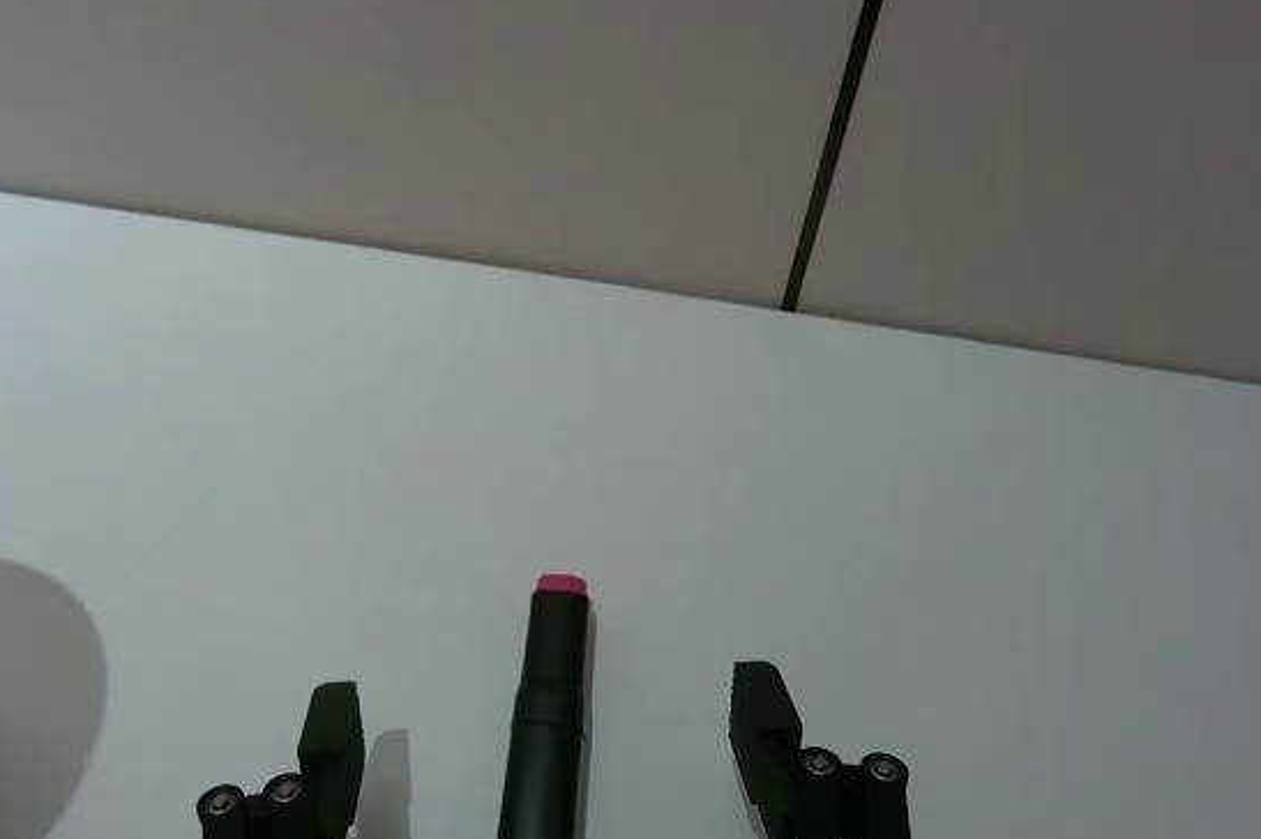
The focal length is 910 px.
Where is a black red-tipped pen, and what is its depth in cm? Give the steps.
Pixel: (552, 674)
Edges: (510, 730), (587, 740)
Size in pixels = sqrt((587 - 510)^2 + (740 - 730)^2) = 78 px
Physical size: about 1.7 cm
Distance = focal length * physical size / size in pixels = 910 * 1.7 / 78 = 19.8 cm
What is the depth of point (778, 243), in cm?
26.8
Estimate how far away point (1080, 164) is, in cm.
22.5
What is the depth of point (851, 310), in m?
0.279
